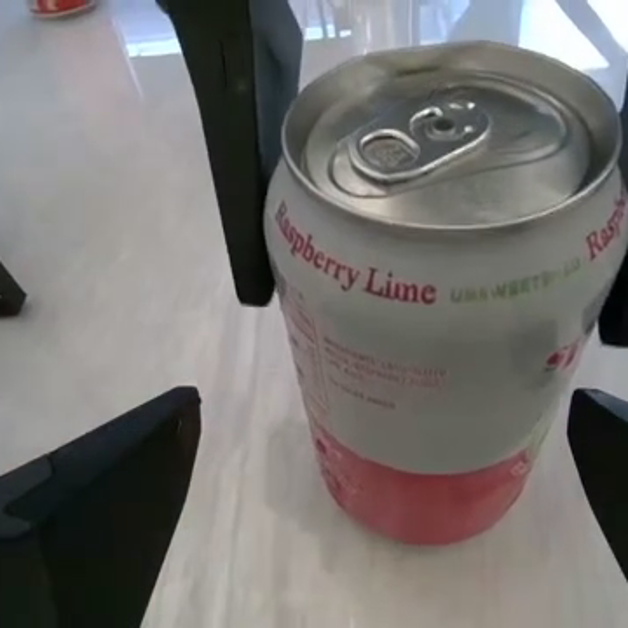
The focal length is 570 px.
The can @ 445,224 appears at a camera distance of 9 centimeters.
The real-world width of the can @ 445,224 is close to 6 centimeters.
